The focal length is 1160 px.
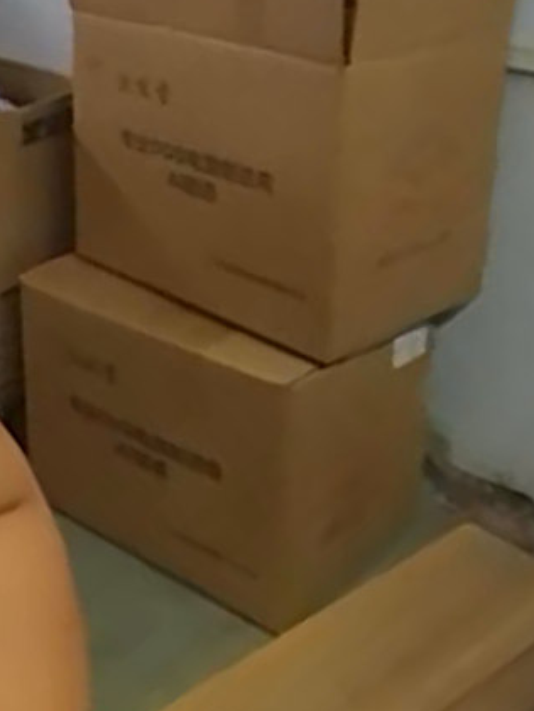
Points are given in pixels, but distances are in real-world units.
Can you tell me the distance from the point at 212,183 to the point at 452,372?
1.834ft

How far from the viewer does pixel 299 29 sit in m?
1.21

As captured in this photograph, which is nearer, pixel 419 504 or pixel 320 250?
pixel 320 250

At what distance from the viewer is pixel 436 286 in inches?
54.57

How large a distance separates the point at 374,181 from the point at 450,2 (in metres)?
0.22

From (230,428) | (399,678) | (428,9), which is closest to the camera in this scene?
(399,678)

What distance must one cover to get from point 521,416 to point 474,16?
0.60m

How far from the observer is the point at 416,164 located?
1.33 metres

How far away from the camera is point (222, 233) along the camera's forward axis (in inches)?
53.46

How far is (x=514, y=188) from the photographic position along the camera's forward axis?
1.49m

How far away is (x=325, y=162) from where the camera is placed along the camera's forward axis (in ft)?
4.19

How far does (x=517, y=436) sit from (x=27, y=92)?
82.8 cm

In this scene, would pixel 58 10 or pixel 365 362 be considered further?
pixel 58 10

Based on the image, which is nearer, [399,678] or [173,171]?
[399,678]

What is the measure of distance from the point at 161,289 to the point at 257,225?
0.17 meters

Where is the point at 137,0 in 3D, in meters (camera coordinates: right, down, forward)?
(-0.152, -0.420, 1.338)

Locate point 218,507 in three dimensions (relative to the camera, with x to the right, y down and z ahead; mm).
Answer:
(-59, 183, 1437)

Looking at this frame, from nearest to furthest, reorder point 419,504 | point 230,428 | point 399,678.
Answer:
point 399,678 → point 230,428 → point 419,504

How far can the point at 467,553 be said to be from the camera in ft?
2.62

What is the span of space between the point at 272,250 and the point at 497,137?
0.32 metres

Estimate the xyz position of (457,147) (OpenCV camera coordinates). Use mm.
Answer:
(223, -244, 1362)

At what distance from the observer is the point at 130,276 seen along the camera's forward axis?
1.46 m

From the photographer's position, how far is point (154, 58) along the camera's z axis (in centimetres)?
136.3
